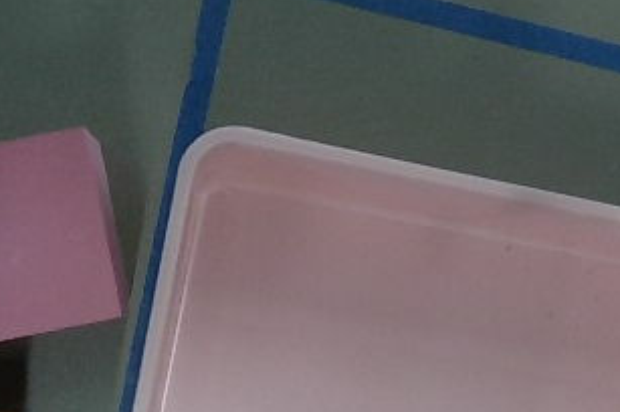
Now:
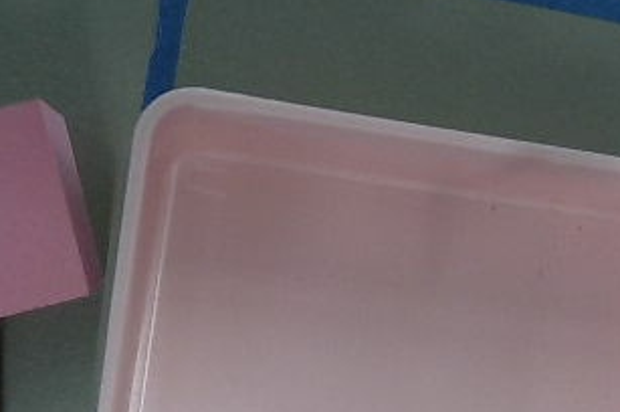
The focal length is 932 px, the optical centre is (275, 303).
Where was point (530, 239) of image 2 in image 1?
[541, 279]
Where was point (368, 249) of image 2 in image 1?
[385, 282]
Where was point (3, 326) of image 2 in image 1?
[32, 341]
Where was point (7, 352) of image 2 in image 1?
[32, 366]
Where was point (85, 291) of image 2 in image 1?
[117, 313]
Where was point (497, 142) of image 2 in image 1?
[519, 190]
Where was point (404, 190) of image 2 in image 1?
[422, 227]
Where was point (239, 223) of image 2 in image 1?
[262, 251]
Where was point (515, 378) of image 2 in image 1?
out of view
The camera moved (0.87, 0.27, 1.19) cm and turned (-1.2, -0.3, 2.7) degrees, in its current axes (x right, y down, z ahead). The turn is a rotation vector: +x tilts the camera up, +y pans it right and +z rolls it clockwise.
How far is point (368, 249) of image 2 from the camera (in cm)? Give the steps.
Same point in image 1: (385, 282)
Lens distortion: small
Corrected for the turn = (385, 282) rotated by (1.2, 0.3, -2.7) degrees = (388, 257)
Parallax in x = 388 − 368 = 20 px
Pixels from centre = 388 − 275 = 113 px
Depth = (focal length × move right − pixels from centre × move ahead) / parallax = (932 × 0.87 − 113 × 1.19) / 20 = (810.84 − 134.47) / 20 = 676.37 / 20 = 33.8 cm
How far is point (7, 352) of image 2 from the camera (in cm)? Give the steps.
Same point in image 1: (32, 366)
Lens distortion: small
Corrected for the turn = (32, 366) rotated by (1.2, 0.3, -2.7) degrees = (40, 358)
Parallax in x = 40 − 7 = 33 px
Pixels from centre = 40 − 275 = -235 px
Depth = (focal length × move right − pixels from centre × move ahead) / parallax = (932 × 0.87 − (-235) × 1.19) / 33 = (810.84 − (-279.65)) / 33 = 1090.49 / 33 = 33.0 cm
